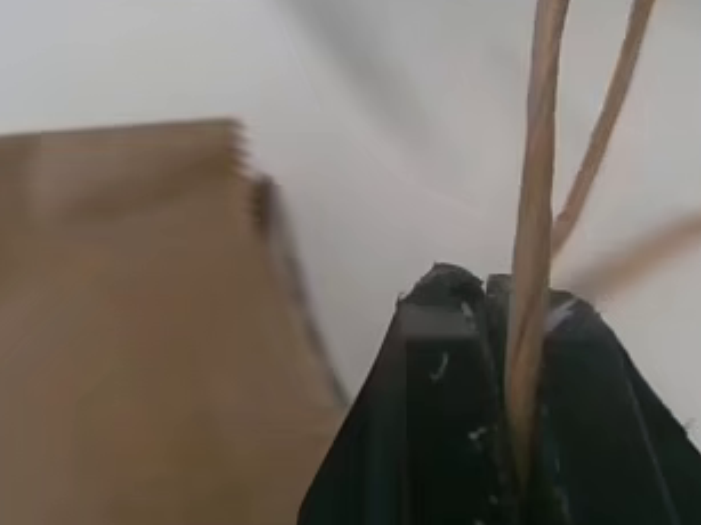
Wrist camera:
<question>Please report the distance between the lens and the spot at (462, 361). I need it in inches.</question>
<answer>2.9 inches</answer>
<question>Which lies at a shorter distance from the camera: the spot at (450, 147) or the spot at (482, 309)?</question>
<answer>the spot at (482, 309)</answer>
<question>How far into the scene is the spot at (556, 432), counting from the camera? I need it in inches.</question>
<answer>2.6 inches</answer>
<question>Using depth, how far is the spot at (528, 485) from the spot at (649, 482)? I need it in inches.</question>
<answer>0.3 inches</answer>
<question>What's the camera's distance to the spot at (528, 485)? I need it in inches.</question>
<answer>2.6 inches</answer>
<question>the spot at (476, 498) further than 1.2 inches from cam
True or false?</question>
<answer>true</answer>
